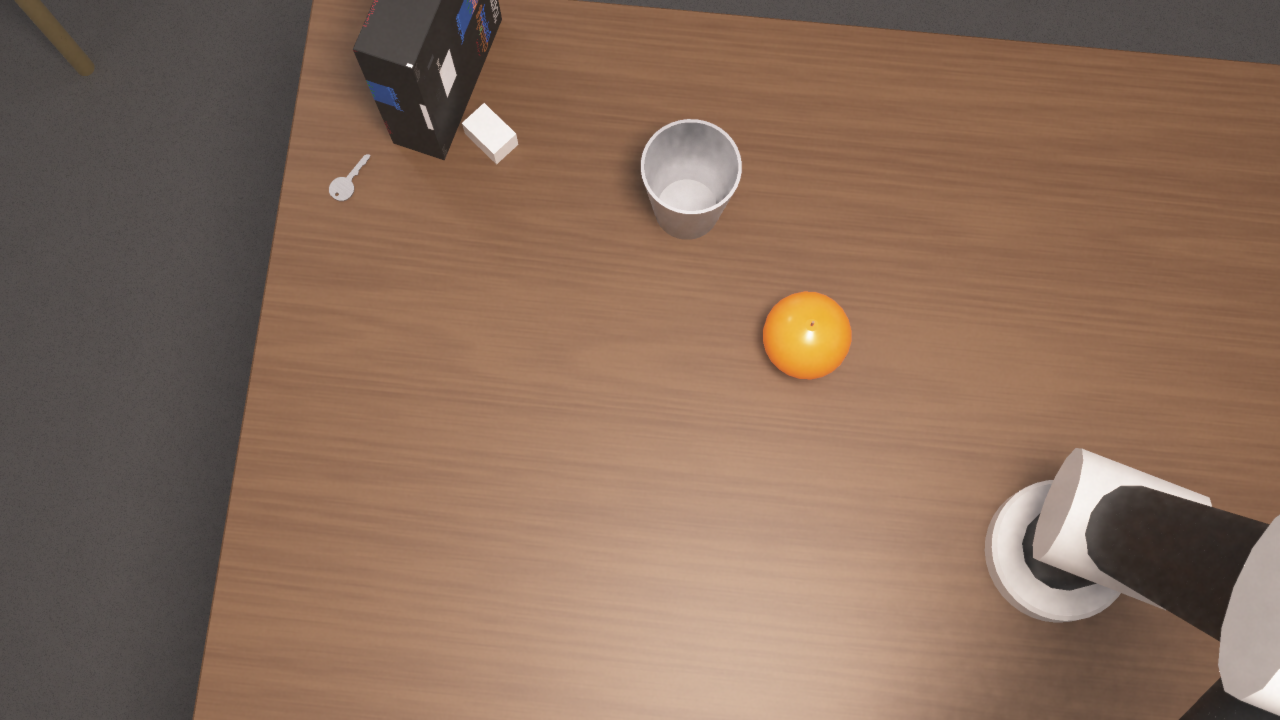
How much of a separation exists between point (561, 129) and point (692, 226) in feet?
0.612

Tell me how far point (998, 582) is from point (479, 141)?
2.110 ft

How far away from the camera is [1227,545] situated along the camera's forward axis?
2.619 ft

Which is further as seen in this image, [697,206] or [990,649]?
[697,206]

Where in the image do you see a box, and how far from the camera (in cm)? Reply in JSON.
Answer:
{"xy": [425, 65], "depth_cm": 124.5}

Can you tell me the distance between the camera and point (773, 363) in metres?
1.333

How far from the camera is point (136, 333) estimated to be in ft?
6.986

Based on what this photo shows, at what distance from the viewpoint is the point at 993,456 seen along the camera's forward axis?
1347mm

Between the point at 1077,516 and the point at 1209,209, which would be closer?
the point at 1077,516

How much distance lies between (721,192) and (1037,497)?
0.409 m

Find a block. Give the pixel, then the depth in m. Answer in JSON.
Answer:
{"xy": [490, 133], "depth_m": 1.393}

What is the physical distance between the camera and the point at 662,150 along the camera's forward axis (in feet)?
4.374

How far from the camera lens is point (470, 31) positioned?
1350mm

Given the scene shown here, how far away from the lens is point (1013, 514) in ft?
4.262

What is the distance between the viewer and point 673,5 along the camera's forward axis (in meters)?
2.257

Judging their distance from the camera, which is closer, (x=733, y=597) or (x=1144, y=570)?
(x=1144, y=570)

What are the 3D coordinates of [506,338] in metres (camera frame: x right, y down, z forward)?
(-0.128, -0.021, 1.373)

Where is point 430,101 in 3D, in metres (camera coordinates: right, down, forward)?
(-0.190, -0.234, 1.297)

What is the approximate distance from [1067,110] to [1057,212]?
109 mm
